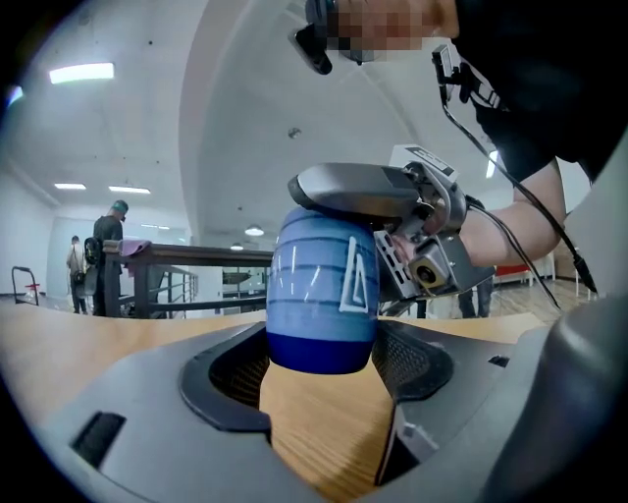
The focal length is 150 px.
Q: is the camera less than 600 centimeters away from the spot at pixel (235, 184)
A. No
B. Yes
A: B
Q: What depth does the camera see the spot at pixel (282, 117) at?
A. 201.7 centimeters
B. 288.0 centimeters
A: A
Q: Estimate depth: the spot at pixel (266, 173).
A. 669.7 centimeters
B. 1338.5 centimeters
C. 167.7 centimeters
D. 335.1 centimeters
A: D
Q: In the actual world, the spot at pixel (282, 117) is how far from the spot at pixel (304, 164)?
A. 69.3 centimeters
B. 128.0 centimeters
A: B
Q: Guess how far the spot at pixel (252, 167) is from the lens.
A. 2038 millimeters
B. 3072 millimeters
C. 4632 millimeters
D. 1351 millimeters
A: B
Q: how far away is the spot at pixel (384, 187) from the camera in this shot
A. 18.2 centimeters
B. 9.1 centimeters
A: B
